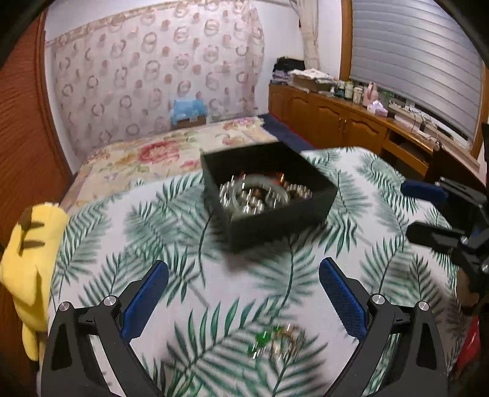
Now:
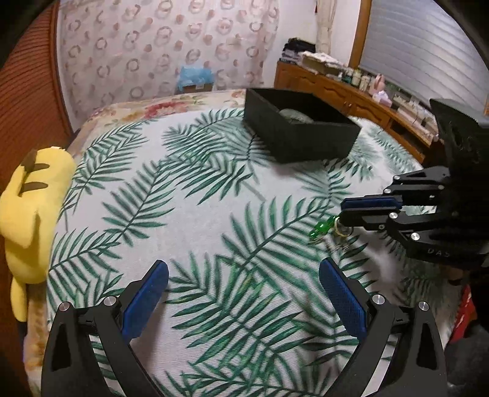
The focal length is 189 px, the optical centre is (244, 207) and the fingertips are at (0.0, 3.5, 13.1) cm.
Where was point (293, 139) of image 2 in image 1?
[238, 232]
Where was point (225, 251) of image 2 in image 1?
[168, 357]
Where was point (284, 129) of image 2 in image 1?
[227, 224]
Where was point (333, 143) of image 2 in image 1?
[299, 214]
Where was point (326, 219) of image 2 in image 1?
[277, 325]
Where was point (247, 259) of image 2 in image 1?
[186, 366]
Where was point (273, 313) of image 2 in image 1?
out of view
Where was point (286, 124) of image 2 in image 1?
[226, 220]
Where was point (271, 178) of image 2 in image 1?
[220, 276]
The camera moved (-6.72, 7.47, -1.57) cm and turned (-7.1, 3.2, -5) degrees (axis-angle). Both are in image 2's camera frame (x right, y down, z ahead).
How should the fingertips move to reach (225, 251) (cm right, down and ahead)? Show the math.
In image 1: (168, 357)
Lens distortion: too large to triangulate
Depth ~ 14.0 cm
Right of the camera = (x - centre x) * depth / focal length = (225 - 244) * 14.0 / 189 = -1.4 cm
Down from the camera = (y - centre y) * depth / focal length = (251 - 207) * 14.0 / 189 = 3.3 cm
From the fingertips = (right, down, depth) - fingertips = (-1.4, 3.3, 14.0) - (0.0, 3.5, 13.1) = (-1.4, -0.2, 0.9) cm
Would the fingertips close on that exact spot? maybe
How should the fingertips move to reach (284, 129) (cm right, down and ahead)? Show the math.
In image 1: (227, 224)
Lens distortion: too large to triangulate
Depth ~ 18.5 cm
Right of the camera ~ 4.3 cm
Down from the camera ~ -8.4 cm
From the fingertips = (right, down, depth) - fingertips = (4.3, -8.4, 18.5) - (0.0, 3.5, 13.1) = (4.3, -11.9, 5.4) cm
Would the fingertips close on that exact spot? no
